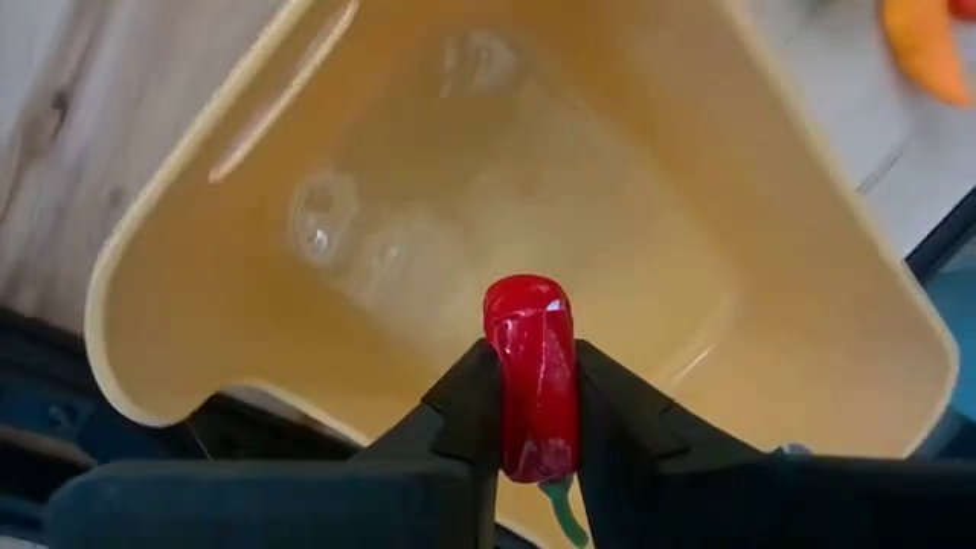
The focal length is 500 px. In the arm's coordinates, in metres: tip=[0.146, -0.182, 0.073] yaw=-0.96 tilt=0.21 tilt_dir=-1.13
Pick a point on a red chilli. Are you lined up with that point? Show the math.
Red chilli: at (528, 351)
Where the gripper would land: (473, 246)
Offset right in the picture ≈ -0.007 m (as if seen from straight overhead; perspective puts the point's pixel right of the landing spot)
Offset up in the picture ≈ 0.013 m (as if seen from straight overhead; perspective puts the point's pixel below the landing spot)
Picture right, in the arm's axes = (cos(yaw), sin(yaw)) = (cos(-0.96), sin(-0.96)) = (0.574, -0.819)
Picture up, in the arm's axes = (-sin(yaw), cos(yaw)) = (0.819, 0.574)
Move = offset right × picture right + offset up × picture up = -0.007 × (0.574, -0.819) + 0.013 × (0.819, 0.574) = (0.007, 0.013) m
Goal = tip + move = (0.146, -0.182) + (0.007, 0.013) = (0.153, -0.169) m
Length of the move = √(0.007² + 0.013²) = 0.015 m
Lined up (within 0.02 m)? 0.015 < 0.02, so yes
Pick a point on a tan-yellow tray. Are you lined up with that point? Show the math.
Tan-yellow tray: at (200, 319)
Where the gripper would land: (473, 246)
Offset right in the picture ≈ -0.081 m
Offset up in the picture ≈ 0.002 m
Picture right, in the arm's axes = (cos(yaw), sin(yaw)) = (cos(-0.96), sin(-0.96)) = (0.574, -0.819)
Picture up, in the arm's axes = (-sin(yaw), cos(yaw)) = (0.819, 0.574)
Move = offset right × picture right + offset up × picture up = -0.081 × (0.574, -0.819) + 0.002 × (0.819, 0.574) = (-0.045, 0.067) m
Goal = tip + move = (0.146, -0.182) + (-0.045, 0.067) = (0.101, -0.115) m
Length of the move = √((-0.045)² + 0.067²) = 0.081 m
Lined up (within 0.02 m)? 0.081 ≥ 0.02, so no
